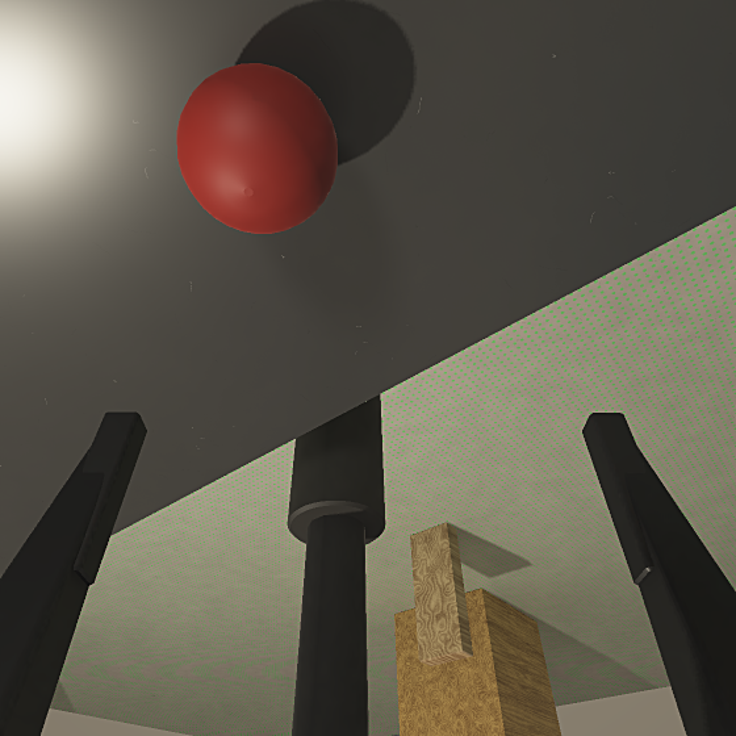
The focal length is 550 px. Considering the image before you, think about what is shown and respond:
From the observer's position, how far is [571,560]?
2275 millimetres

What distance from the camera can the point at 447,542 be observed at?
197.0cm

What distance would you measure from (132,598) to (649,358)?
2380 mm

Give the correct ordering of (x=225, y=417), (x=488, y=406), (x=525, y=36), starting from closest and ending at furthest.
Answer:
(x=525, y=36) < (x=225, y=417) < (x=488, y=406)

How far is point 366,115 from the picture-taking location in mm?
253

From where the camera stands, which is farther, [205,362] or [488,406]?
[488,406]

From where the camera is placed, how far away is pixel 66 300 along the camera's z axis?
33.0 centimetres

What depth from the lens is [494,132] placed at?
26.0cm

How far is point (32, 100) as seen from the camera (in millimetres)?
247

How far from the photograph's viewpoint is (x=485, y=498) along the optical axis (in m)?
1.909

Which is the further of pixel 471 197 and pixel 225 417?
pixel 225 417

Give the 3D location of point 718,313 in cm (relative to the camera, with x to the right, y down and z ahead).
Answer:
(83.9, -13.1, 130.7)

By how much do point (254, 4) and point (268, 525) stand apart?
6.469 ft

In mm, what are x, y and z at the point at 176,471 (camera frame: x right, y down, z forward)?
(-162, 88, 463)

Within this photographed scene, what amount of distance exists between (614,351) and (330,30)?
4.386 ft

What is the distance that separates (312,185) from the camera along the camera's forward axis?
0.714 ft

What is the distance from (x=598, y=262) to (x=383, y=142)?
0.473ft
